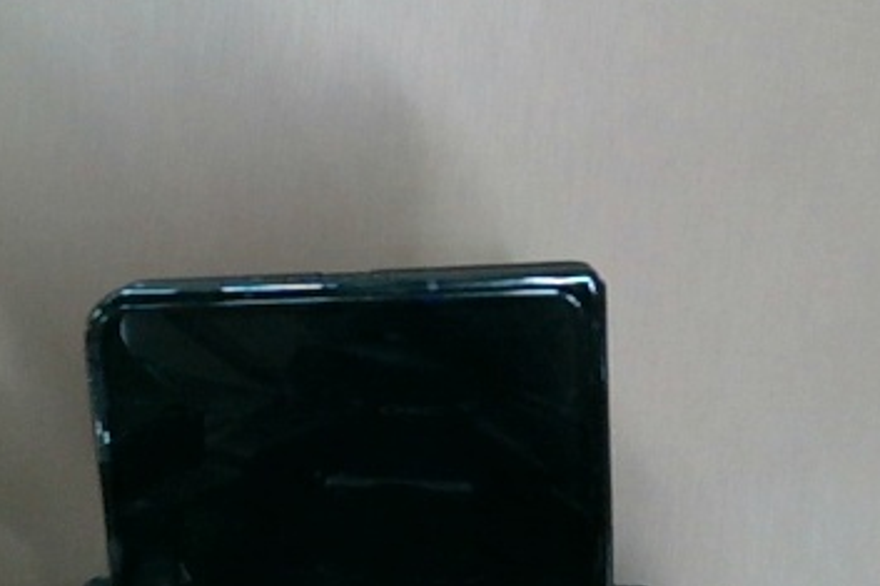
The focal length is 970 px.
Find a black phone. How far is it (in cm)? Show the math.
Location: (360, 499)
Edge pixels: (111, 565), (610, 551)
Span in the image = √((610 - 111)² + (565 - 551)²) = 499 px
Physical span ≈ 6.9 cm
Depth = focal length × physical span / span in the image = 970 × 6.9 / 499 = 13.4 cm
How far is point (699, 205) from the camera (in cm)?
17.9
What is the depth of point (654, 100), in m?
0.174
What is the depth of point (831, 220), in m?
0.183
